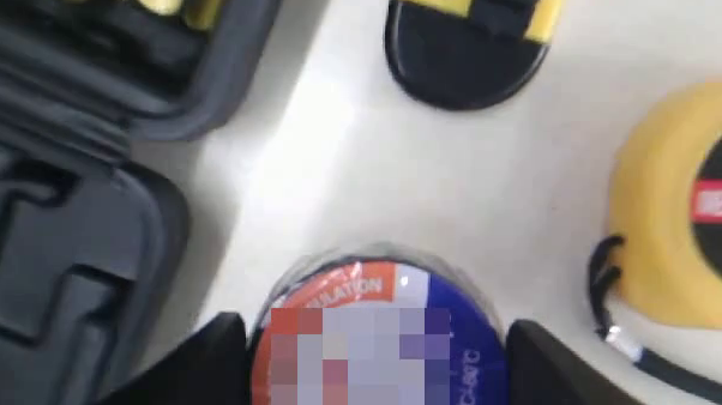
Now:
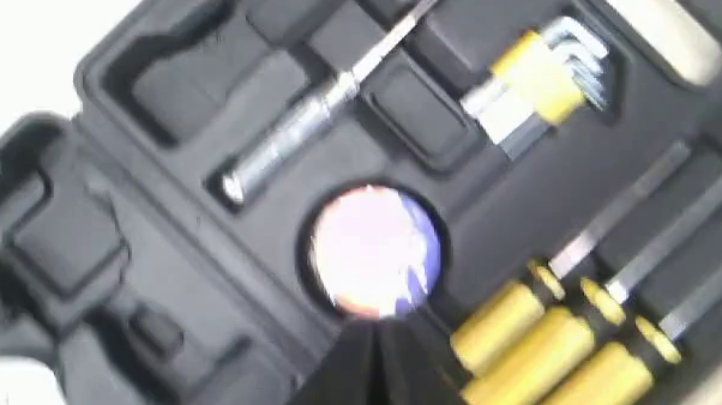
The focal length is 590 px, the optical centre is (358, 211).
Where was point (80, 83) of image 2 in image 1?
out of view
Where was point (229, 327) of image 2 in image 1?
out of view
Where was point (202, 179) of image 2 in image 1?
out of view
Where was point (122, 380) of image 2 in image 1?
out of view
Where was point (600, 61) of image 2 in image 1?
out of view
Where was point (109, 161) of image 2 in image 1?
out of view
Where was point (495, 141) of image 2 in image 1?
out of view
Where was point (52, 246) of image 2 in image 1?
out of view
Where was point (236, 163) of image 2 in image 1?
out of view
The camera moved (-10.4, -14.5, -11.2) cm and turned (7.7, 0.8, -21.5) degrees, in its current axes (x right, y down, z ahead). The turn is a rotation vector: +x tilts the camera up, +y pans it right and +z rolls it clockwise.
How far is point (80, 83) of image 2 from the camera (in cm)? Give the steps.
Match in image 1: out of view, so can't triangulate
Depth ≈ 23.9 cm
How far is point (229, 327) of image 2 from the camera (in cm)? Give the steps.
Match in image 1: out of view, so can't triangulate
Depth ≈ 23.9 cm
